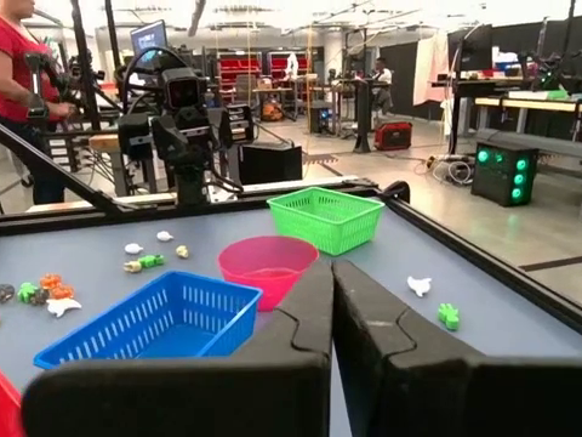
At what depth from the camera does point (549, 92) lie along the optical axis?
9.679 ft

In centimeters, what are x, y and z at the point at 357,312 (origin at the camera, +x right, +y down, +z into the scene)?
(1.3, 1.8, 7.5)

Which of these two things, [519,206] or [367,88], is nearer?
[519,206]

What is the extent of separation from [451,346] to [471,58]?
378.8cm

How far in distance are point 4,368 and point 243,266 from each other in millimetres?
259

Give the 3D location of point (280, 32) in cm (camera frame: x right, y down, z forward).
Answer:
(-9.8, -177.5, 374.2)

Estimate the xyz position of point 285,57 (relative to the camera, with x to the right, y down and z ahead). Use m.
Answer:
(-0.053, -1.564, 3.825)

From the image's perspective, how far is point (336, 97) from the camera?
4011mm

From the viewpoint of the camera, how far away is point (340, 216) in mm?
654

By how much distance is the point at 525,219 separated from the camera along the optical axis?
2.766 meters

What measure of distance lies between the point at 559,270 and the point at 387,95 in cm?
260.9

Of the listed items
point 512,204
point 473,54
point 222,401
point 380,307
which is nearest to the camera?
point 222,401

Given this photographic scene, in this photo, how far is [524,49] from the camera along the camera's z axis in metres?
3.586

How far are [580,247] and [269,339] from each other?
2830 mm

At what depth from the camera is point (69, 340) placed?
0.300 metres

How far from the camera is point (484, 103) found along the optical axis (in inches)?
124.31

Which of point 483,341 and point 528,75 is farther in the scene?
point 528,75

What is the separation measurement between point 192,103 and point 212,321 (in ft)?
1.073

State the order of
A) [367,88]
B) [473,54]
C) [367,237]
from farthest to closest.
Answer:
[367,88] > [473,54] > [367,237]

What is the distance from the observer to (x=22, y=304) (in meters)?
0.448

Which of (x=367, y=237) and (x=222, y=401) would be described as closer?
(x=222, y=401)

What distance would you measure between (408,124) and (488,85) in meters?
0.882

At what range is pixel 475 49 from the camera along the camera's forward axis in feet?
10.648
